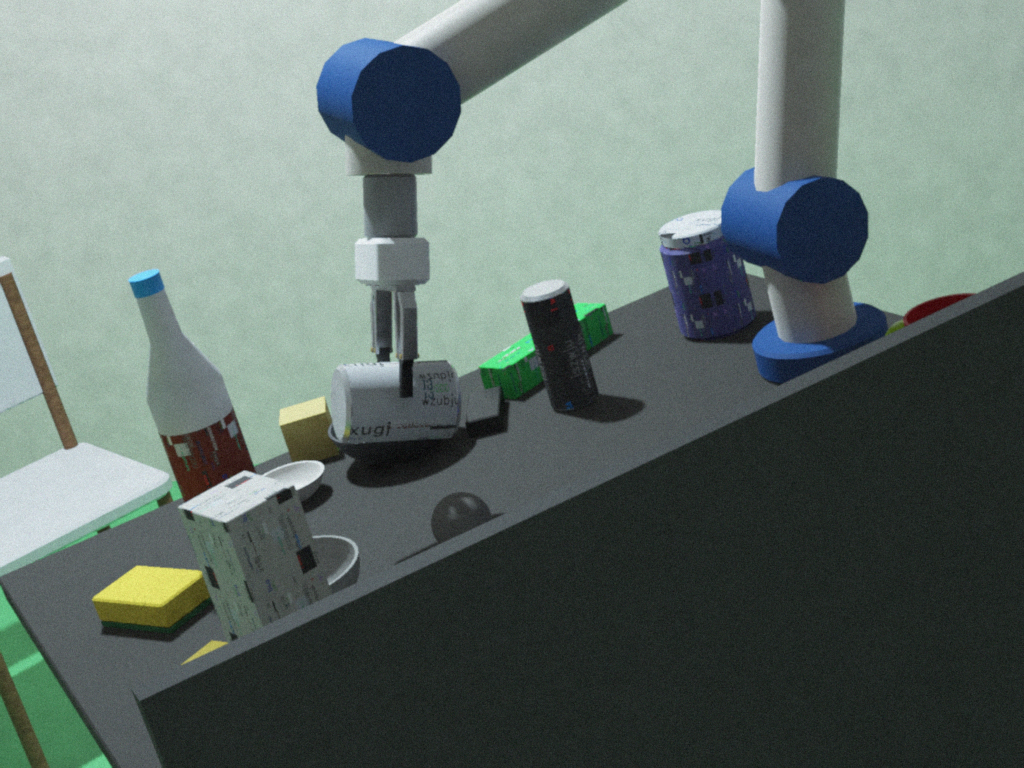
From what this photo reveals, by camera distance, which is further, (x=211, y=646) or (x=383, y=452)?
(x=383, y=452)

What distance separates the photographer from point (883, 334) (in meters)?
1.865

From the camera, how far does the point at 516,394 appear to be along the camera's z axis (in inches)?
80.59

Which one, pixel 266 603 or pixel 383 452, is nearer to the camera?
pixel 266 603

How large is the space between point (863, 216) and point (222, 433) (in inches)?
26.04

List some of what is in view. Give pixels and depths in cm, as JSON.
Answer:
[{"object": "sponge", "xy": [153, 599], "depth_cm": 172.9}, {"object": "jar", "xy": [705, 278], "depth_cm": 201.8}]

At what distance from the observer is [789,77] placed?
1789mm

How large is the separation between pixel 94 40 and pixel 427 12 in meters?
0.772

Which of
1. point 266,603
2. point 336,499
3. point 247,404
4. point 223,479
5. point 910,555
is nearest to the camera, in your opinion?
point 910,555

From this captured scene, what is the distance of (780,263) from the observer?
1.808 m

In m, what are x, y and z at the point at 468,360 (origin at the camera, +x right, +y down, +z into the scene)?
(-0.103, -0.056, 4.387)

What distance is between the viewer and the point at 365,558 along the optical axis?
5.780 feet

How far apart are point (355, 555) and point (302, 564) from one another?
20.9 cm

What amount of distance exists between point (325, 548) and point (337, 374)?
0.162m

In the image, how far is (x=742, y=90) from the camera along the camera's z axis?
406.1 cm

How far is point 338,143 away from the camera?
4.223m

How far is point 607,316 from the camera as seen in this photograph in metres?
2.150

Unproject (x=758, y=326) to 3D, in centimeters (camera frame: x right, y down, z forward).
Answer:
(27.3, -6.4, 205.1)
